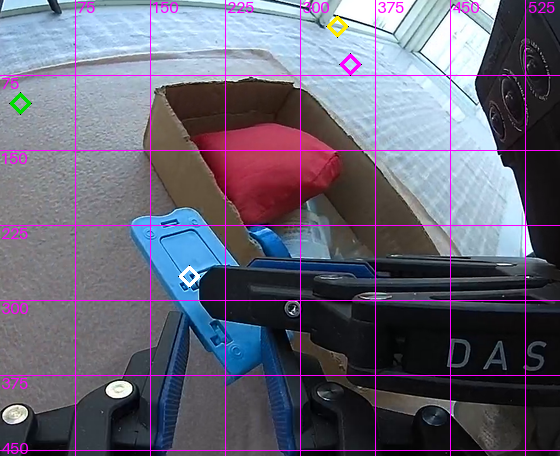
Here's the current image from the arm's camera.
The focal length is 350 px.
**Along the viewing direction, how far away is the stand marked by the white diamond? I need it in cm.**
12.9cm.

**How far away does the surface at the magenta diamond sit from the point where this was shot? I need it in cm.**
72.1cm.

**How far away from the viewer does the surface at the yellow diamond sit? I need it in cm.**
92.6cm.

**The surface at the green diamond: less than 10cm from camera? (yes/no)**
No.

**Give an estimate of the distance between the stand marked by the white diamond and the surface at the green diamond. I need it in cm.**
26.6cm.

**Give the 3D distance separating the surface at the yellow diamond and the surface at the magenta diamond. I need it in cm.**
31.3cm.

